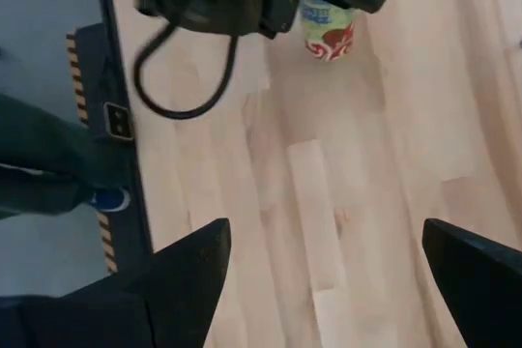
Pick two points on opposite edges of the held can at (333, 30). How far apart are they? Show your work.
True size: about 5.3 cm
Edge pixels: (304, 29), (352, 31)
Apparent size = sqrt((352 - 304)^2 + (31 - 29)^2) = 48 px
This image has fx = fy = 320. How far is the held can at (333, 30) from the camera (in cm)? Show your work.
Depth = focal length * true size / apparent size = 320 * 5.3 / 48 = 35.3 cm
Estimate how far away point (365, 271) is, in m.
0.394
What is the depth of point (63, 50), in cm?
136.3
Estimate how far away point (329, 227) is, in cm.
40.0
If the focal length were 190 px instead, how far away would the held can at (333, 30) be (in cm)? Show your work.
Depth = focal length * true size / apparent size = 190 * 5.3 / 48 = 21.0 cm
